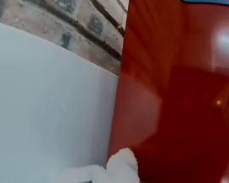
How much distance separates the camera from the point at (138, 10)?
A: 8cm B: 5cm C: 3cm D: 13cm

D

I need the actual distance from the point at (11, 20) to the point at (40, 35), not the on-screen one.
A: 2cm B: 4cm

B

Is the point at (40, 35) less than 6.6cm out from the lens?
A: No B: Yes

A

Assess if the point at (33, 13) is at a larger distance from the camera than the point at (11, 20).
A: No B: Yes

B

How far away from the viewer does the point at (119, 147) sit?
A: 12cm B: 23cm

A

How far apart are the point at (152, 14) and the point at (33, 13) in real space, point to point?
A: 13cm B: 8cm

A

